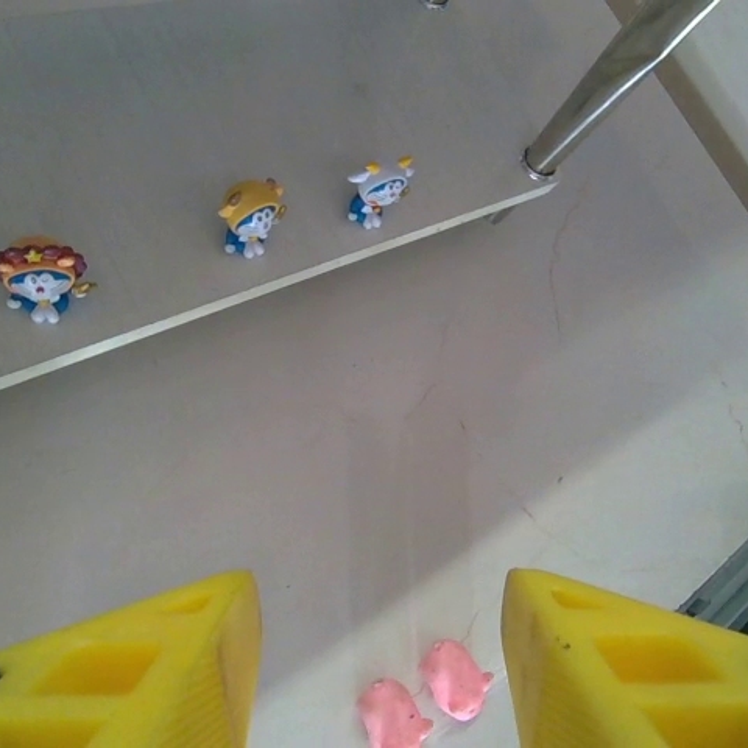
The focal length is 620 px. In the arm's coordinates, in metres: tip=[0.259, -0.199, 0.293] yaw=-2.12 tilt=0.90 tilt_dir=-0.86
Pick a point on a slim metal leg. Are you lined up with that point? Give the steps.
Slim metal leg: at (617, 83)
Going straight down, the gripper lands at: (199, 620)
Error right in the image ≈ 0.204 m
Error up in the image ≈ 0.306 m
Image right, in the arm's axes = (cos(yaw), sin(yaw)) = (cos(-2.12), sin(-2.12)) = (-0.522, -0.853)
Image up, in the arm's axes = (-sin(yaw), cos(yaw)) = (0.853, -0.522)
Move = error right * image right + error up * image up = 0.204 * (-0.522, -0.853) + 0.306 * (0.853, -0.522) = (0.155, -0.334) m
Goal = tip + move = (0.259, -0.199) + (0.155, -0.334) = (0.414, -0.533) m
Distance to move = sqrt(0.155^2 + (-0.334)^2) = 0.368 m
Lined up (within 0.02 m)? 0.368 >= 0.02, so no
